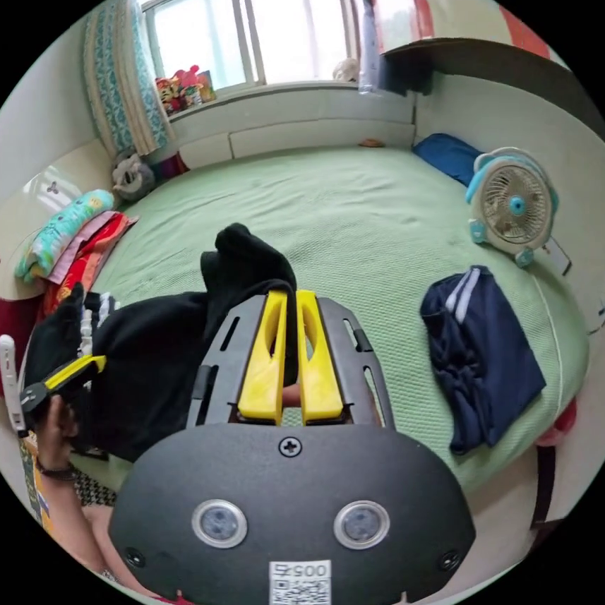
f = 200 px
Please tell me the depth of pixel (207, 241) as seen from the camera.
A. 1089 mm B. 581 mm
B

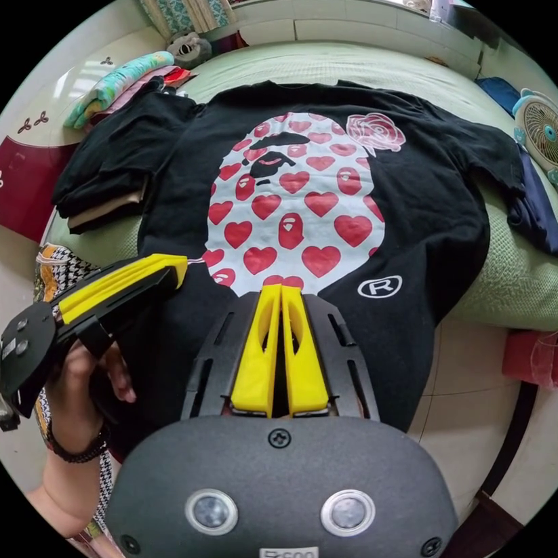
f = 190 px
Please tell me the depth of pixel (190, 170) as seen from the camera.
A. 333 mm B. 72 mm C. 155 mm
A

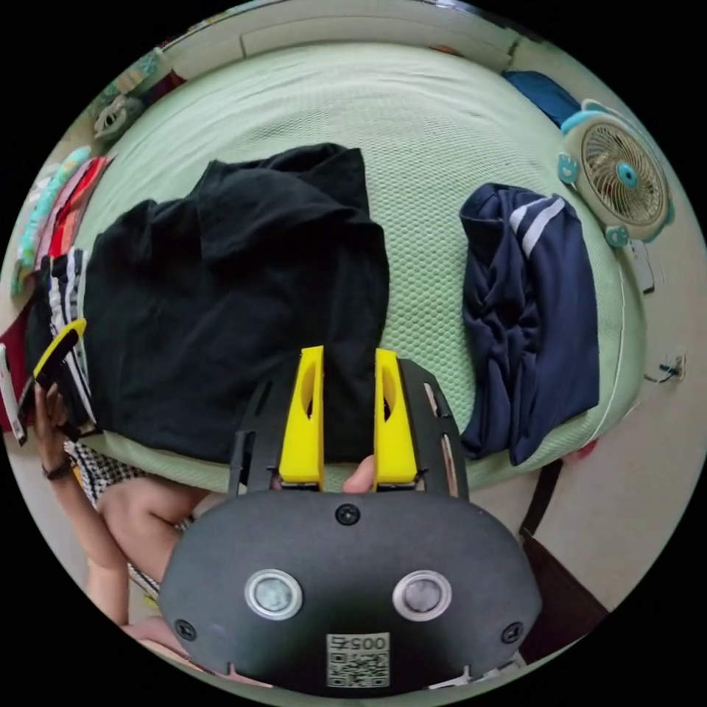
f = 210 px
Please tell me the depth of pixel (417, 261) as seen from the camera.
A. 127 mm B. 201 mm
B

